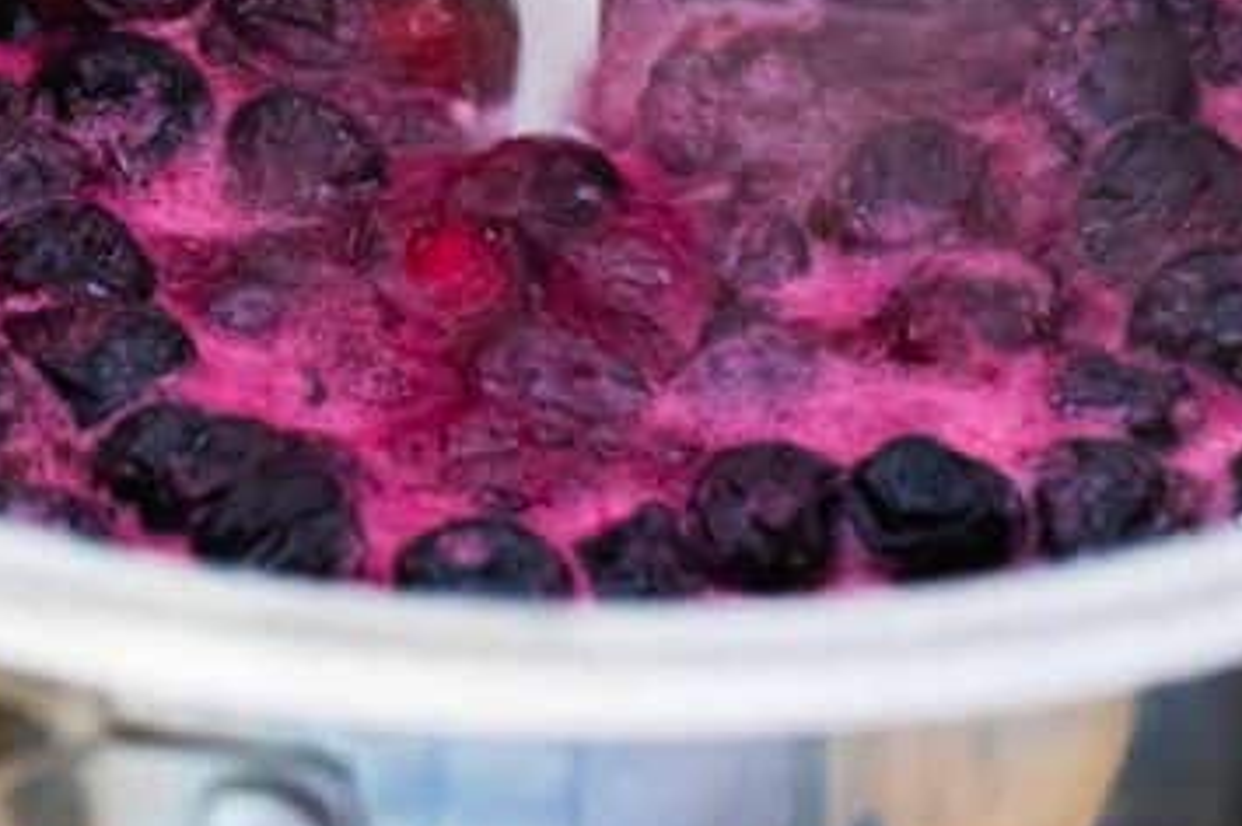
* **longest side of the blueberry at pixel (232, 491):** 1.9 cm
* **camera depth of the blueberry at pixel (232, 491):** 46.8 cm
